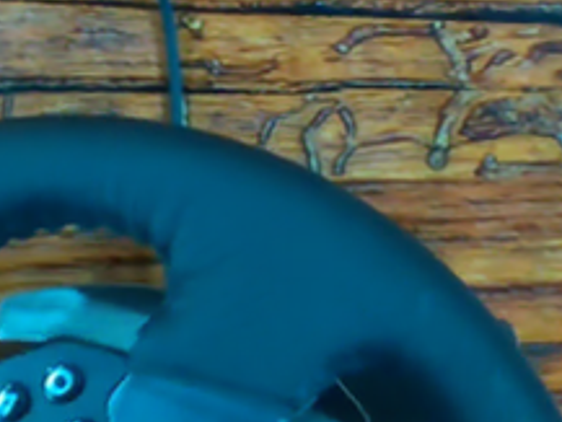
further back: point x=314, y=115 or point x=255, y=187: point x=314, y=115
camera-to-point x=304, y=265 distance: 28.7 cm
point x=519, y=218 distance from viewpoint: 40.4 cm
3D dist point x=255, y=187 to point x=314, y=115: 9.9 cm
range to point x=192, y=71: 37.6 cm
nearest pick (point x=40, y=37, point x=53, y=368): point x=53, y=368
